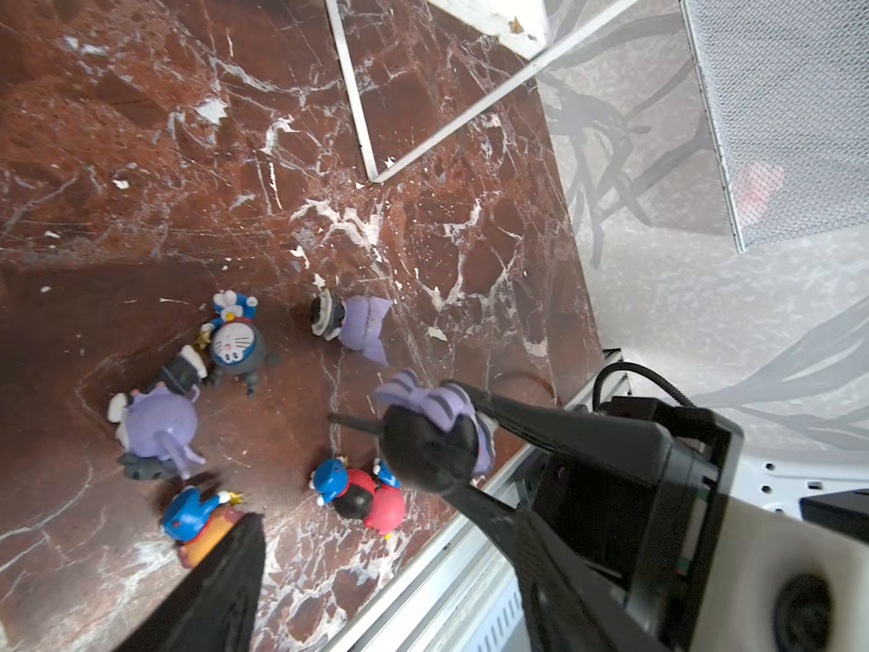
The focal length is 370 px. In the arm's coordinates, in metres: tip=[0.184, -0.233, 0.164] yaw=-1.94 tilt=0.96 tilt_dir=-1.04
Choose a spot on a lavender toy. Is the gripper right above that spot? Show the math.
Lavender toy: pixel (349, 320)
Going straight down, the gripper lands at: (202, 472)
Gap right in the image ≈ 0.080 m
Gap up in the image ≈ 0.090 m
Image right, in the arm's axes = (cos(yaw), sin(yaw)) = (cos(-1.94), sin(-1.94)) = (-0.361, -0.933)
Image up, in the arm's axes = (-sin(yaw), cos(yaw)) = (0.933, -0.361)
Move = gap right × image right + gap up × image up = 0.080 × (-0.361, -0.933) + 0.090 × (0.933, -0.361) = (0.055, -0.107) m
Target = tip + move = (0.184, -0.233) + (0.055, -0.107) = (0.239, -0.340) m
Length of the move = √(0.055² + (-0.107)²) = 0.120 m
Lined up (within 0.02 m)? 0.120 ≥ 0.02, so no
